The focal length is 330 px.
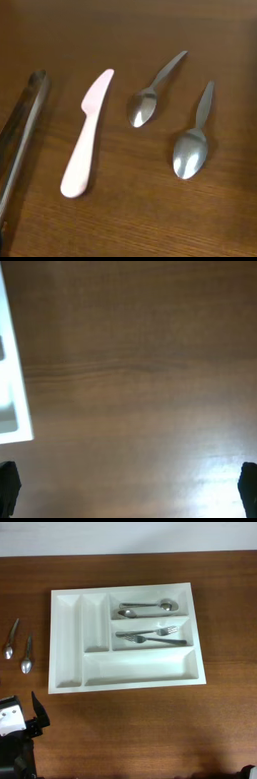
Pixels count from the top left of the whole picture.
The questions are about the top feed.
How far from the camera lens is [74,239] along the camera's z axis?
0.816 feet

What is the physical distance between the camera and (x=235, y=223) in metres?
0.238

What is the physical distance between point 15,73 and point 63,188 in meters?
0.197

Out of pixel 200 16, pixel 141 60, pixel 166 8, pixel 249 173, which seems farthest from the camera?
pixel 166 8

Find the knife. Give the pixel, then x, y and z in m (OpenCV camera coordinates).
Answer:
(88,132), at (-0.038, 0.003, 0.318)

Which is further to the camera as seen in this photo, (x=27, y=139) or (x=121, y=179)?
(x=27, y=139)

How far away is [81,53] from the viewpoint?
425 mm

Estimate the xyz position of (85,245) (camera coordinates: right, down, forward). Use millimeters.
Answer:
(-31, 83, 244)

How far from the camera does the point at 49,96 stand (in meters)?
0.370

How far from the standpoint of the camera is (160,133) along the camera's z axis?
0.309 metres

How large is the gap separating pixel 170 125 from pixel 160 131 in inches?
0.45

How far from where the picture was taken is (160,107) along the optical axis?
0.335 metres

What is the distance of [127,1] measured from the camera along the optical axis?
518mm

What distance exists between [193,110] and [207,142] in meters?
0.044

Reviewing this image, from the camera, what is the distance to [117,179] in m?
0.280

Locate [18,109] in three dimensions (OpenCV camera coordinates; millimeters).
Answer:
(-110, -20, 345)

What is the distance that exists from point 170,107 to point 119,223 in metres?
0.132
